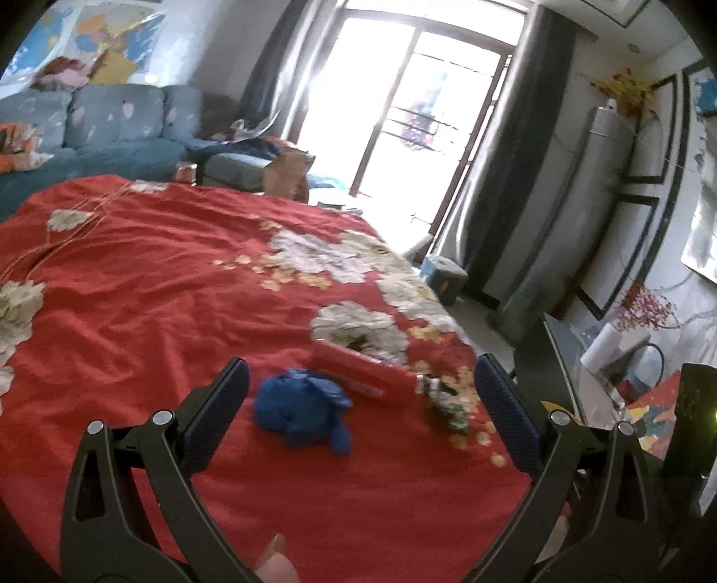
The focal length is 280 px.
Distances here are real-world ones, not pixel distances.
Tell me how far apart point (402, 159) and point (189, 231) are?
221.7 cm

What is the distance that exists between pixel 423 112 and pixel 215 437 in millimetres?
2547

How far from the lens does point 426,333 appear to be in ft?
1.086

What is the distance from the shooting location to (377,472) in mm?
165

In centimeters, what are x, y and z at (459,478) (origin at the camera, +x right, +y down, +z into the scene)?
(8.2, 15.7, 17.4)

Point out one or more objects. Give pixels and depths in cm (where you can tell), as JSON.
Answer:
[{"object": "crumpled blue glove", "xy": [305, 411], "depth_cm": 17.0}, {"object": "green-and-white foil wrapper", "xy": [446, 404], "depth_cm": 22.8}, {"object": "red flowered cloth", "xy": [135, 314], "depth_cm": 19.1}, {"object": "dark side table", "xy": [575, 364], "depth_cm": 77.0}, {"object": "red packet", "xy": [359, 370], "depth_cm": 22.2}, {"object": "blue sofa", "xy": [112, 130]}]

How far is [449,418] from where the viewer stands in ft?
0.690

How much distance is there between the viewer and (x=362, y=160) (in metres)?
2.247

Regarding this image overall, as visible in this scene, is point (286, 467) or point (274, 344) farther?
point (274, 344)

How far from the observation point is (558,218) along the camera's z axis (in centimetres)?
139.6

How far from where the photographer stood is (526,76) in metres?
1.253

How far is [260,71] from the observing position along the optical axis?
73.07 inches

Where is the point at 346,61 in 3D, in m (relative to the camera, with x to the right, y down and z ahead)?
(-0.115, -2.144, 1.995)

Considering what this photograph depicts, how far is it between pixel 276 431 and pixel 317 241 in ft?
1.204

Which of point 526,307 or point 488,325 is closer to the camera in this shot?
point 526,307

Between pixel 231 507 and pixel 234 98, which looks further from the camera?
pixel 234 98

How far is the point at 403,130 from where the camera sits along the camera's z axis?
2.124 metres

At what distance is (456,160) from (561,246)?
3.651ft
